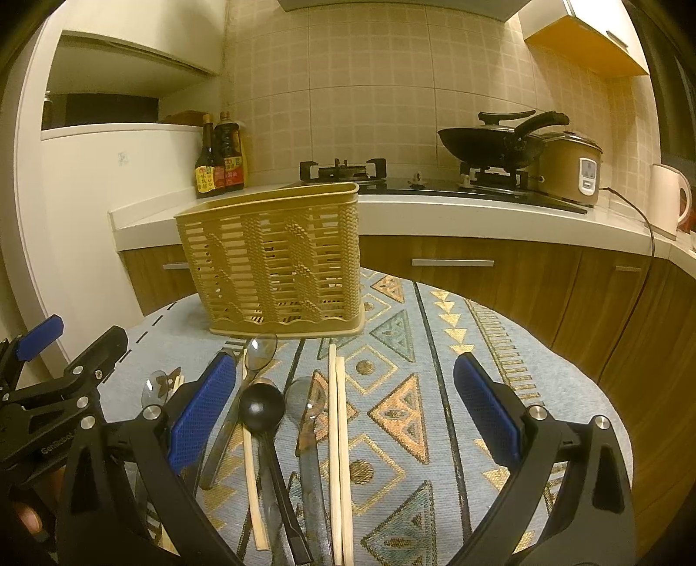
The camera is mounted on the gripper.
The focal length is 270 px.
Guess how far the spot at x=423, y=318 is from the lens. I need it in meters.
Maybe 0.29 m.
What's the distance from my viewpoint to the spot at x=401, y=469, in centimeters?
Looks like 14 cm.
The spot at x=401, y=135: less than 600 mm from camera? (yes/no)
No
